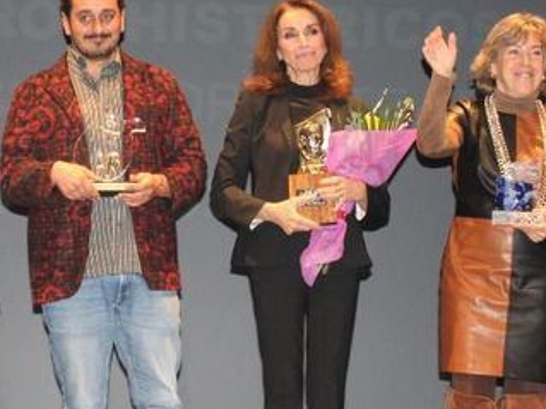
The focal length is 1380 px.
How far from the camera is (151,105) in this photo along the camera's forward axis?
428cm

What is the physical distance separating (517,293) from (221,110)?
5.84ft

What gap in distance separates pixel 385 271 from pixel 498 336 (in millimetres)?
1452

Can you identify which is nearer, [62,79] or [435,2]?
[62,79]

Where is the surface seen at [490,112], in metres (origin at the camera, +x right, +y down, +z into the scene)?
(0.66, -0.28, 4.22)

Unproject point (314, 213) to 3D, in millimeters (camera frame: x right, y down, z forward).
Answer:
(121, 25, 4071)

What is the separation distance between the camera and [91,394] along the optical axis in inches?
161

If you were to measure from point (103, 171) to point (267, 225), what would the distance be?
523 millimetres

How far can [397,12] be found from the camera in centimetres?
558

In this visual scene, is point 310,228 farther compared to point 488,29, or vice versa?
point 488,29

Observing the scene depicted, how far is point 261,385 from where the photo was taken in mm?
5419

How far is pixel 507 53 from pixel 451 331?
33.6 inches

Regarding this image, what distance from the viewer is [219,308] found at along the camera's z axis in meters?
5.43

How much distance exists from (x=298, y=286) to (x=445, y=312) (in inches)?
17.8

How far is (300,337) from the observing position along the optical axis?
4.18 meters

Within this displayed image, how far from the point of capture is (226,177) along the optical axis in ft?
14.2

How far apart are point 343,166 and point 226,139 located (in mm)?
430

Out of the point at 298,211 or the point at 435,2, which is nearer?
the point at 298,211

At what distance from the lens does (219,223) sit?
17.8ft

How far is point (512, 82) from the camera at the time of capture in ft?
13.7

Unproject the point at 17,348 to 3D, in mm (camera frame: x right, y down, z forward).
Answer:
(-991, 559, 5355)
